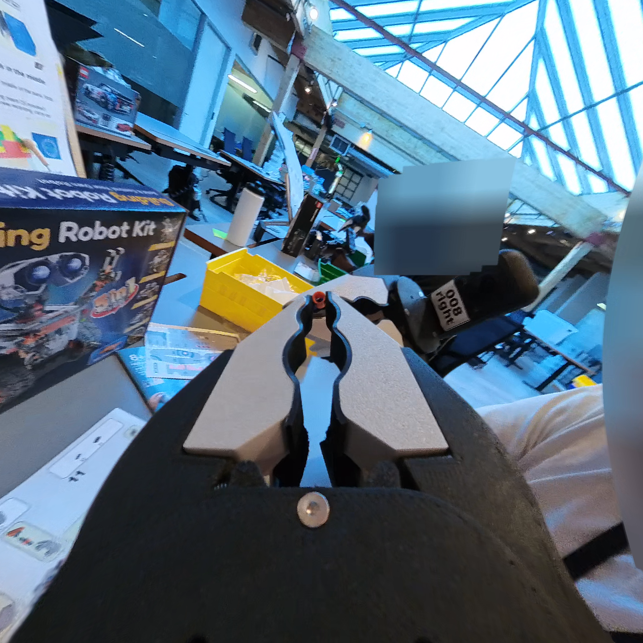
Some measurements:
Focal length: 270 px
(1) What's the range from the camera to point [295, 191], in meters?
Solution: Around 1.341 meters.
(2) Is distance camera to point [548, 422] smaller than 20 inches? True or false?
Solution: true
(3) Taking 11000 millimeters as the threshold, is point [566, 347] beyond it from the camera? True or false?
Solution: false
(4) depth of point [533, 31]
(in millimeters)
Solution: I'd say 4769 millimeters.
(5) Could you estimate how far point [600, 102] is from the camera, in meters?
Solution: Point [600, 102] sits about 4.621 meters away.
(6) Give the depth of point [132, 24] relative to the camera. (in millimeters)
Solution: Around 3741 millimeters.
